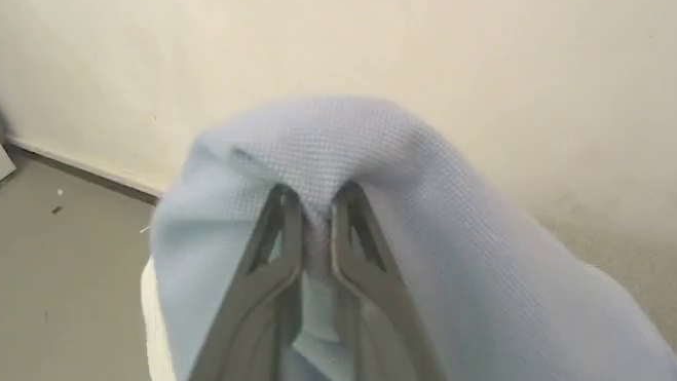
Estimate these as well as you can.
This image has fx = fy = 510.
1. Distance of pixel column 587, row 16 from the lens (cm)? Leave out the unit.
41.3
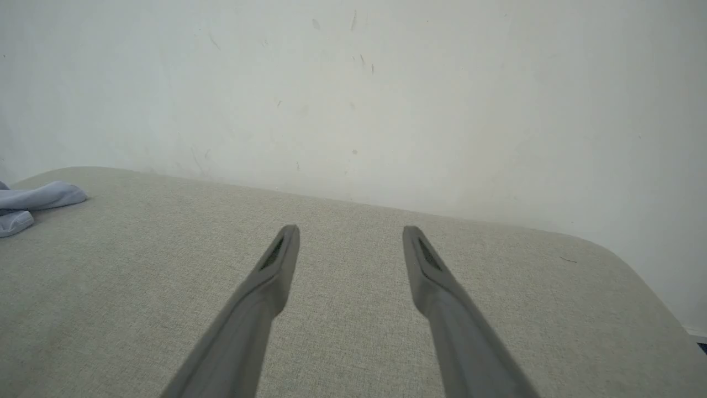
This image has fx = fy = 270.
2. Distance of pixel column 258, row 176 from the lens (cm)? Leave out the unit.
62.9
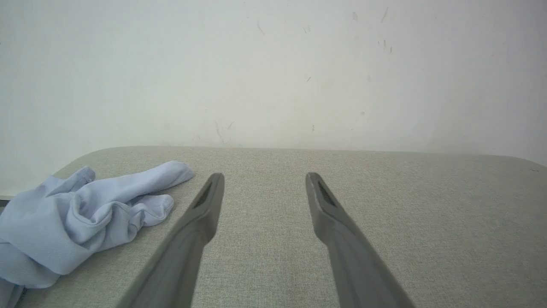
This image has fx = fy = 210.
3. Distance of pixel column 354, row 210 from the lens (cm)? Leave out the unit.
28.4
